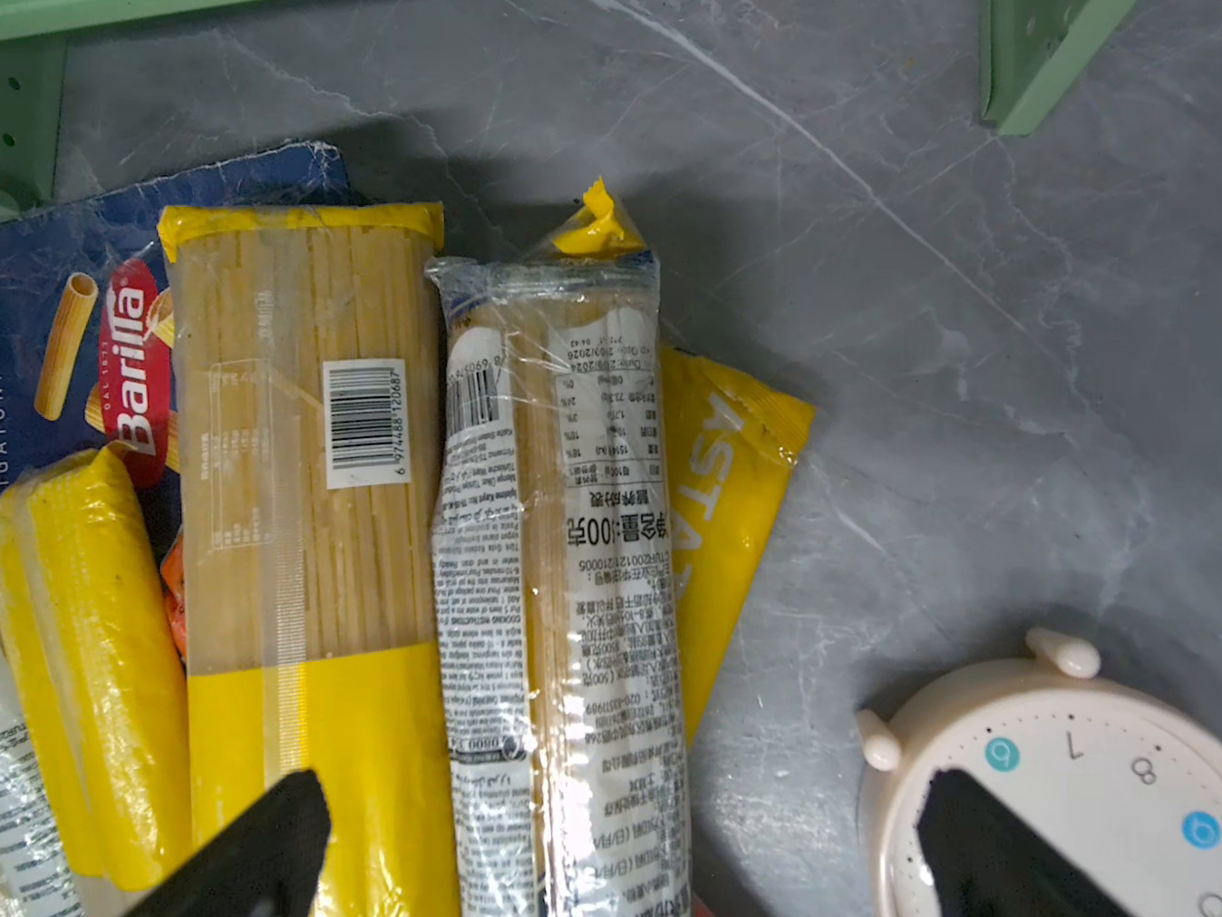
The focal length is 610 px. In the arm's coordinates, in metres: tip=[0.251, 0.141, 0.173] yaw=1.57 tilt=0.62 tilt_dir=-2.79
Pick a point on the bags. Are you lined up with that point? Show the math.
Bags: pixel (315, 492)
Where the gripper would land if it went straight down: (701, 638)
Offset right in the image ≈ -0.109 m
Offset up in the image ≈ 0.049 m
Image right, in the arm's axes = (cos(yaw), sin(yaw)) = (cos(1.57), sin(1.57)) = (0.001, 1.000)
Image up, in the arm's axes = (-sin(yaw), cos(yaw)) = (-1.000, 0.001)
Move = offset right × image right + offset up × image up = -0.109 × (0.001, 1.000) + 0.049 × (-1.000, 0.001) = (-0.049, -0.109) m
Target = tip + move = (0.251, 0.141) + (-0.049, -0.109) = (0.202, 0.032) m
Length of the move = √((-0.049)² + (-0.109)²) = 0.120 m
Lined up (within 0.02 m)? 0.120 ≥ 0.02, so no
